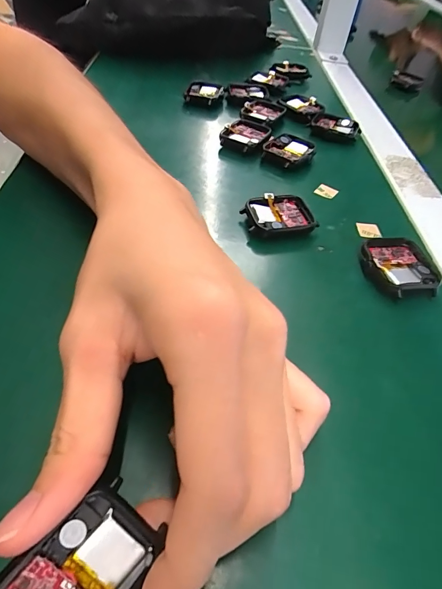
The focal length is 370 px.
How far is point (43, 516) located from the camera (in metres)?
0.100

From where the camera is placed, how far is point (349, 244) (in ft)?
0.808

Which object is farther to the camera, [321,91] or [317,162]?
[321,91]

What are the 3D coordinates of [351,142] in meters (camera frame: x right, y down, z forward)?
(0.124, -0.144, 0.349)

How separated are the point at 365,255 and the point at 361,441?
116 mm

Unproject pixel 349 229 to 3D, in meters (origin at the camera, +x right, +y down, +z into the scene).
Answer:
(0.091, -0.046, 0.260)

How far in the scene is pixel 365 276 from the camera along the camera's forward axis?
0.226m

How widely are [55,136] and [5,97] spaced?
0.236 ft

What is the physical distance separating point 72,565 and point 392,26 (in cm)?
190.6

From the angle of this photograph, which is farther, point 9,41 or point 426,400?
point 9,41

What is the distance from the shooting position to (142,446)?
149mm

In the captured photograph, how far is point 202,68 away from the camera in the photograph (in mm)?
456

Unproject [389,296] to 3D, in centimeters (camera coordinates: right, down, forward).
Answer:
(9.7, 0.1, 21.2)

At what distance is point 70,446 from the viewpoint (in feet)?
0.360

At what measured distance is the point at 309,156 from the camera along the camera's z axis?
0.312 meters

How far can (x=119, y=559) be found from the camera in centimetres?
11.1

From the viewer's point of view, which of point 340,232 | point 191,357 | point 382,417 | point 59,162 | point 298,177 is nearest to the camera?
point 191,357

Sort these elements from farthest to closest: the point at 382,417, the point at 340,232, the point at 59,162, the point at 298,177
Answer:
the point at 298,177 > the point at 340,232 > the point at 59,162 > the point at 382,417

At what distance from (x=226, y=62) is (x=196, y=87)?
0.396 feet

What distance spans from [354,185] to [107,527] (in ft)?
0.960

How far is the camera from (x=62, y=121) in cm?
21.5

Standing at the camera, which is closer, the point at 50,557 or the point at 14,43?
the point at 50,557

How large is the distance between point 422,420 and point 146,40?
46.3cm
